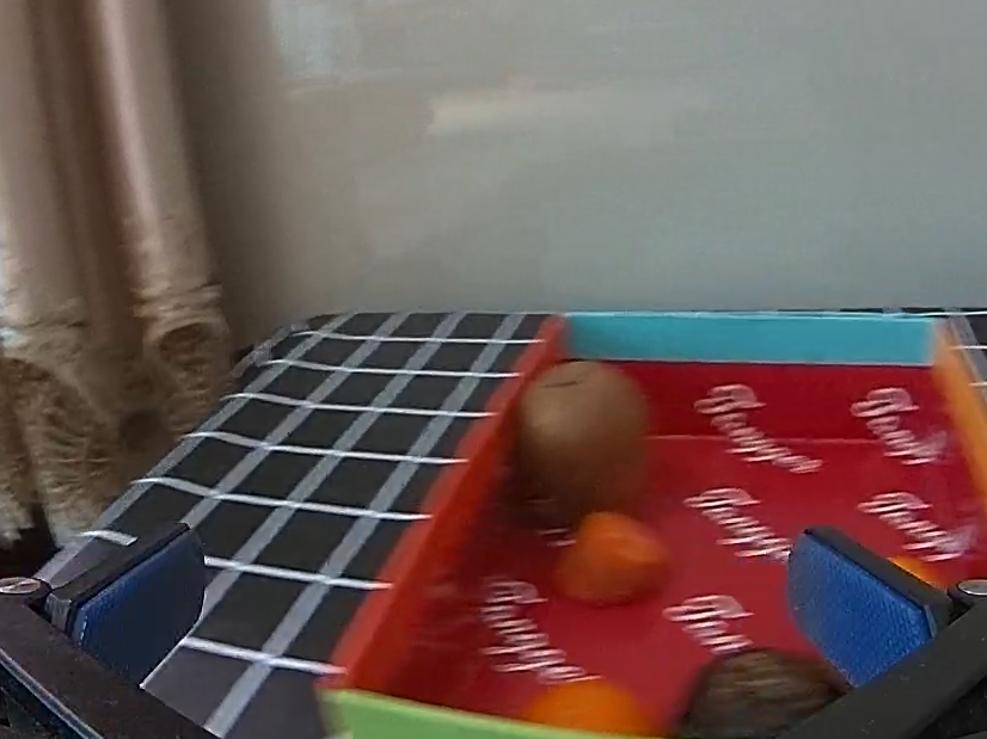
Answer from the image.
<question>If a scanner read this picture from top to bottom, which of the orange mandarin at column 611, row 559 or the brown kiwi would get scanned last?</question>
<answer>the orange mandarin</answer>
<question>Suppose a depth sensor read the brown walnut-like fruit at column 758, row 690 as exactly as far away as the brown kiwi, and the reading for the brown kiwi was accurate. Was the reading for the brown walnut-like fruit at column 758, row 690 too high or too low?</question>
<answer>too high</answer>
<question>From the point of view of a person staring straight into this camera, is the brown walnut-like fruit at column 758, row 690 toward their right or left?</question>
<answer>left</answer>
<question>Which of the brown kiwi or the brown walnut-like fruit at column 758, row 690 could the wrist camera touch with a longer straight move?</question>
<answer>the brown kiwi</answer>
